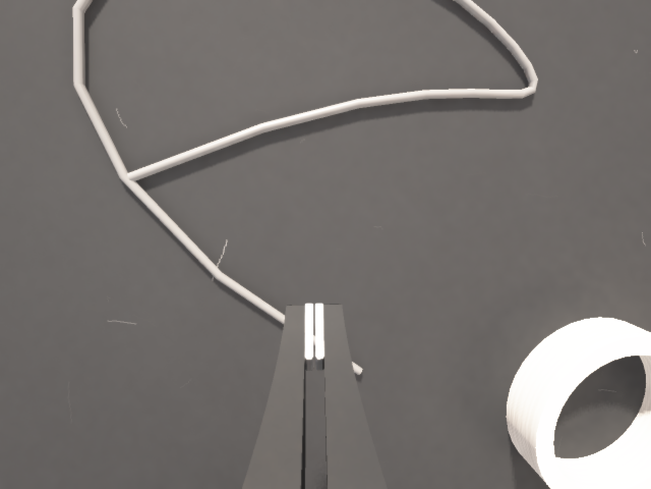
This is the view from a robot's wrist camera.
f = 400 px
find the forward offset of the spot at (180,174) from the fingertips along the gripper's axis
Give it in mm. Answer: 68 millimetres.
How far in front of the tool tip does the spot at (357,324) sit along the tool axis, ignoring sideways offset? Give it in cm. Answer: 3.7 centimetres.
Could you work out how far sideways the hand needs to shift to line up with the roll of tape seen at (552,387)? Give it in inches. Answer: 4.3 inches right.
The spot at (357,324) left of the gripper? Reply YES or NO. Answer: NO.
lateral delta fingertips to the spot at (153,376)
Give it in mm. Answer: 74 millimetres left.
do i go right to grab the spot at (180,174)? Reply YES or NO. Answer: NO.
